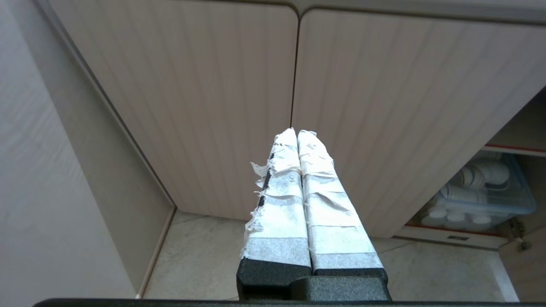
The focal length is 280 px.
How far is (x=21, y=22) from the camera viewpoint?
0.470m

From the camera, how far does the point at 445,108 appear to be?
521 mm

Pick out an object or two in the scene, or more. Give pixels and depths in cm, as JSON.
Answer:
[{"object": "closed doors", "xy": [256, 97], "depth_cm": 56.6}]

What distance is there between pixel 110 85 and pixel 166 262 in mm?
728

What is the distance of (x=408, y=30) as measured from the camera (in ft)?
1.351

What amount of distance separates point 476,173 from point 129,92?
3.565 feet

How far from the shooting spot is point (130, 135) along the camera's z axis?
776 mm

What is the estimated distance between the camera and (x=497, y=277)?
1.034 meters

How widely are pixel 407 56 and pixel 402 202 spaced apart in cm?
51.7

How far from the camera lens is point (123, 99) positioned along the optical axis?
24.58 inches

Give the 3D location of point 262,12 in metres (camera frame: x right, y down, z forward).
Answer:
(-0.016, -0.219, 0.421)

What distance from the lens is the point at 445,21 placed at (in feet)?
1.291

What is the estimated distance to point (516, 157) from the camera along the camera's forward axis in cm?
98.8

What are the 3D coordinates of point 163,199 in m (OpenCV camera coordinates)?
(-0.421, 0.160, 1.072)

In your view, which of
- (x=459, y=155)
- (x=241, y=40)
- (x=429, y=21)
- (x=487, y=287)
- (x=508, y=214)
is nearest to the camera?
(x=429, y=21)

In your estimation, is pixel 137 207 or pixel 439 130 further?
pixel 137 207

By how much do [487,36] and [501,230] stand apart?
922 millimetres

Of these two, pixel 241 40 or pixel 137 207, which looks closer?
pixel 241 40
